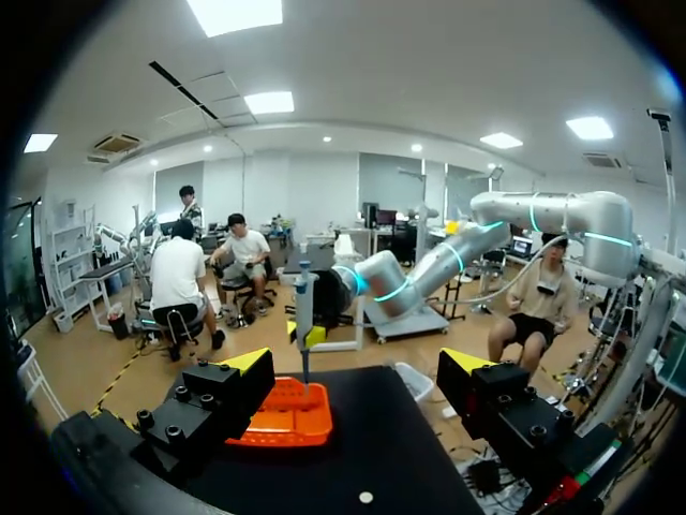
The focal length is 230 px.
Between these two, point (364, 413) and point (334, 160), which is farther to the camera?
point (334, 160)

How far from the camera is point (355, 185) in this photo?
5.084m

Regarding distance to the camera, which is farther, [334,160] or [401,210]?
[401,210]

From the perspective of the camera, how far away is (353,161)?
4.914 m

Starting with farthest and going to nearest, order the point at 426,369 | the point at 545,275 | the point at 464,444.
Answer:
the point at 426,369
the point at 545,275
the point at 464,444

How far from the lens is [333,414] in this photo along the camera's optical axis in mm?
464

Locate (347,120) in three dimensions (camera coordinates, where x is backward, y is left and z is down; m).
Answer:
(-3.108, 0.096, -2.374)

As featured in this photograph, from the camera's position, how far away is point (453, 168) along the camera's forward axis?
538.3cm

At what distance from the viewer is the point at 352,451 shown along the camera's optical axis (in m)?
0.363

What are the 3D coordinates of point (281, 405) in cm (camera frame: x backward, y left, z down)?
(-47.0, 17.9, 33.8)

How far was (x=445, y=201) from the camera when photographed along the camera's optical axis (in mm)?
5566

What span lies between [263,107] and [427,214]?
2.445 metres

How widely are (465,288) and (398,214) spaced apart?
2643 mm

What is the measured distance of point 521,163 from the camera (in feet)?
12.777

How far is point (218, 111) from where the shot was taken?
81.83 inches

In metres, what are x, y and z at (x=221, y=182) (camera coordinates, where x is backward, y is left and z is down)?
(-4.378, 3.078, -1.987)

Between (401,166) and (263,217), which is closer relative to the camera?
(263,217)

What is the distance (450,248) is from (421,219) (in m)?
1.627

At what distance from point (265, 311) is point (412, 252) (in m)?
2.850

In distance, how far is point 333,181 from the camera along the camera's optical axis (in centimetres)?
493.7

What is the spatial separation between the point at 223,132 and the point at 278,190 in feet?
6.562

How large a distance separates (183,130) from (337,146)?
3.107 m

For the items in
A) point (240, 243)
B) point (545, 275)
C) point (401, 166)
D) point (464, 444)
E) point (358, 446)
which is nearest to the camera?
point (358, 446)
